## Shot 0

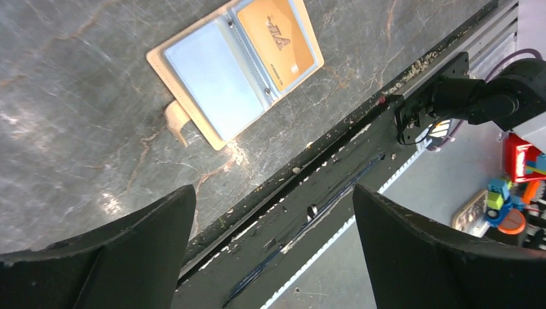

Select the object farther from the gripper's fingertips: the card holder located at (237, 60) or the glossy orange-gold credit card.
The glossy orange-gold credit card
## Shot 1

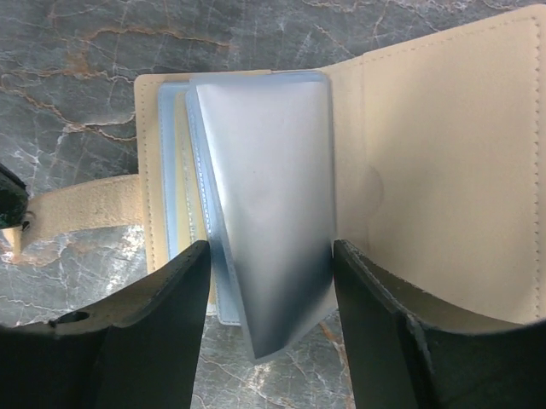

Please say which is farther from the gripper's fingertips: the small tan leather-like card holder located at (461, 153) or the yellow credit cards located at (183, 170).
The small tan leather-like card holder
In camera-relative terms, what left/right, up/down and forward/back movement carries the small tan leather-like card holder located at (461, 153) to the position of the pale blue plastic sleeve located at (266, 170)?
Left by 7.7 centimetres, down by 0.8 centimetres, back by 1.3 centimetres
